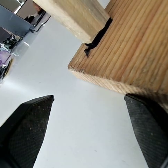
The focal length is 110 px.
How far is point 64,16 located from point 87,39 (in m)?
0.035

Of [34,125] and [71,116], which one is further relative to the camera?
[71,116]

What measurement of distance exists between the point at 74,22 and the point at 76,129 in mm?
116

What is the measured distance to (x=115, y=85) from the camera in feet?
0.323

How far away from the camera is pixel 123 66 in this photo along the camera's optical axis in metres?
0.094

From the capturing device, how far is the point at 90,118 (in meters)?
0.111

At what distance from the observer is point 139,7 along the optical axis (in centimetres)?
12.0

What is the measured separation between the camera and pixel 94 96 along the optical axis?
0.123 metres

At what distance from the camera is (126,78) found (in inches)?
3.39

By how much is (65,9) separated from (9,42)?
3.211 ft

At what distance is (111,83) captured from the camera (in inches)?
3.93

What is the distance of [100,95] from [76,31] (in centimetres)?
8.0

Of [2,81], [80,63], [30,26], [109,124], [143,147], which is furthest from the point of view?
[30,26]

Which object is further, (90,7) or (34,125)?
(90,7)

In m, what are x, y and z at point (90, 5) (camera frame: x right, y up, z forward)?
(0.007, 0.083, 0.119)

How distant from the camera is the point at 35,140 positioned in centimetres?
6.6

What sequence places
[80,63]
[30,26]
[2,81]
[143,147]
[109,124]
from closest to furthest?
1. [143,147]
2. [109,124]
3. [80,63]
4. [2,81]
5. [30,26]

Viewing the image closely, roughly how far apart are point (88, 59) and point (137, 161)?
11.0cm

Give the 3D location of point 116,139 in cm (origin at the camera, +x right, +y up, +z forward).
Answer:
(2.7, -4.7, 8.6)

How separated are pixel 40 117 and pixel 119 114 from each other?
67 millimetres

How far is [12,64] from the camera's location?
565 mm

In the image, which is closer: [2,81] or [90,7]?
[90,7]

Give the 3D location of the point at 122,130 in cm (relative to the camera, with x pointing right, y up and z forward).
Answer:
(3.2, -4.0, 8.7)
